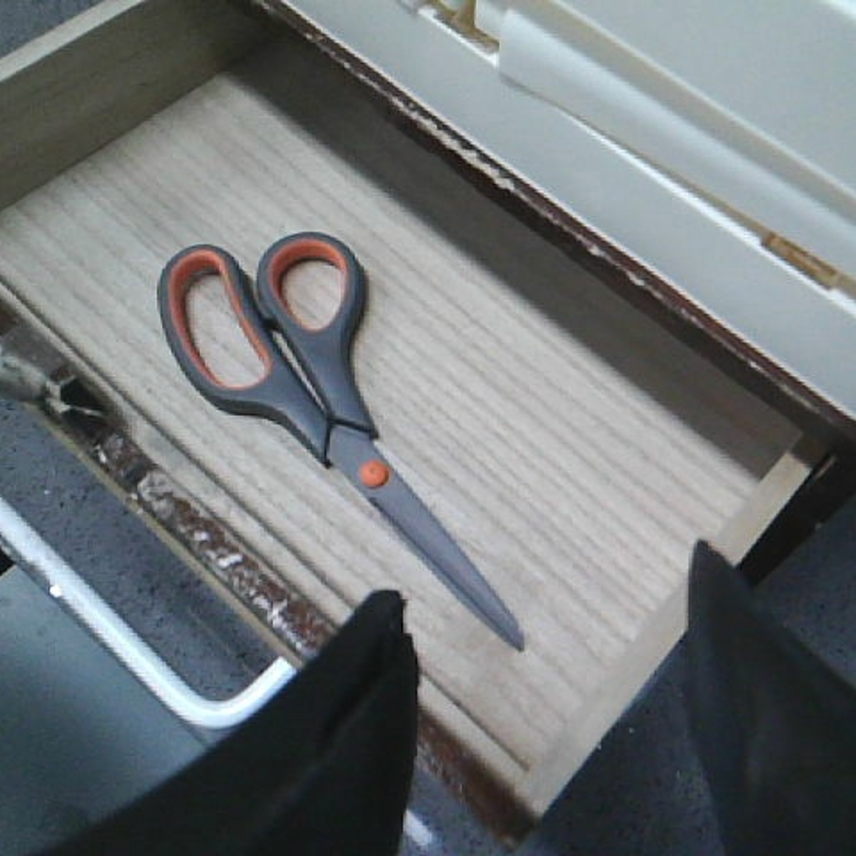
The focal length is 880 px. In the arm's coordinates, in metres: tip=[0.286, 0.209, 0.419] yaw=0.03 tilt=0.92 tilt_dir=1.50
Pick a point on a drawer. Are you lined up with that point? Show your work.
Drawer: at (573, 441)
Spot straight below the gripper: (506, 791)
Error right in the image ~ 0.027 m
Error up in the image ~ 0.127 m
Image right, in the arm's axes = (cos(yaw), sin(yaw)) = (cos(0.03), sin(0.03)) = (1.000, 0.030)
Image up, in the arm's axes = (-sin(yaw), cos(yaw)) = (-0.030, 1.000)
Move = error right * image right + error up * image up = 0.027 * (1.000, 0.030) + 0.127 * (-0.030, 1.000) = (0.023, 0.128) m
New position = tip + move = (0.286, 0.209) + (0.023, 0.128) = (0.309, 0.337) m
Length of the move = sqrt(0.023**2 + 0.128**2) = 0.130 m
Lined up (within 0.02 m)? 0.130 >= 0.02, so no
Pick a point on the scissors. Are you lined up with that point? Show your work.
Scissors: at (332, 423)
Spot straight below the gripper: (506, 791)
Error right in the image ~ -0.060 m
Error up in the image ~ 0.128 m
Image right, in the arm's axes = (cos(yaw), sin(yaw)) = (cos(0.03), sin(0.03)) = (1.000, 0.030)
Image up, in the arm's axes = (-sin(yaw), cos(yaw)) = (-0.030, 1.000)
Move = error right * image right + error up * image up = -0.060 * (1.000, 0.030) + 0.128 * (-0.030, 1.000) = (-0.064, 0.126) m
New position = tip + move = (0.286, 0.209) + (-0.064, 0.126) = (0.222, 0.335) m
Length of the move = sqrt((-0.064)**2 + 0.126**2) = 0.141 m
Lined up (within 0.02 m)? 0.141 >= 0.02, so no
